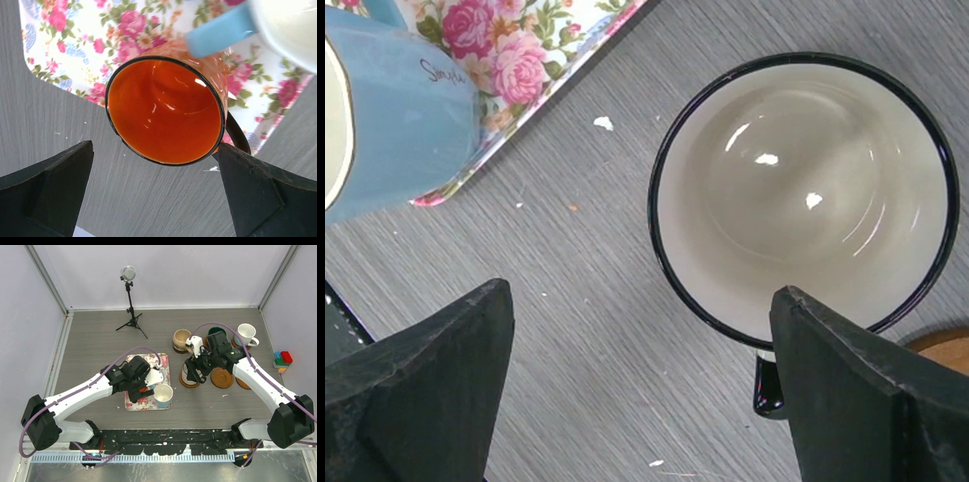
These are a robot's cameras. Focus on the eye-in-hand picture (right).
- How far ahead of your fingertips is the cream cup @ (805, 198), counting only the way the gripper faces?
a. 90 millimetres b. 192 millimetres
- a
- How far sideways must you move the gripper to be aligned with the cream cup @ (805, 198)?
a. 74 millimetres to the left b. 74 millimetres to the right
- b
